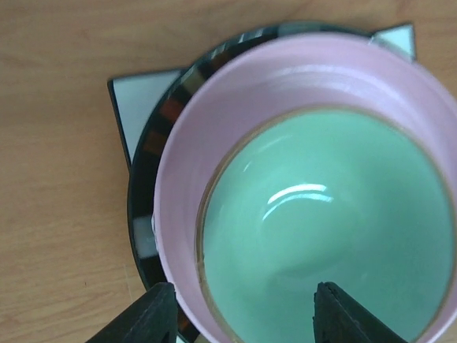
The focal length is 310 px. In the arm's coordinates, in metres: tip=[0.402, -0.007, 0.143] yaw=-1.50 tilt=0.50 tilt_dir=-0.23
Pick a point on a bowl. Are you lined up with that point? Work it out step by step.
Bowl: at (329, 235)
Where the gripper would land: (222, 256)
Offset right in the image ~ 0.071 m
Offset up in the image ~ 0.009 m
Image right, in the arm's axes = (cos(yaw), sin(yaw)) = (cos(-1.50), sin(-1.50)) = (0.071, -0.997)
Image up, in the arm's axes = (-sin(yaw), cos(yaw)) = (0.997, 0.071)
Move = offset right * image right + offset up * image up = 0.071 * (0.071, -0.997) + 0.009 * (0.997, 0.071) = (0.014, -0.070) m
Goal = tip + move = (0.402, -0.007) + (0.014, -0.070) = (0.416, -0.077) m
Length of the move = sqrt(0.014**2 + (-0.070)**2) = 0.071 m
Lined up (within 0.02 m)? 0.071 >= 0.02, so no
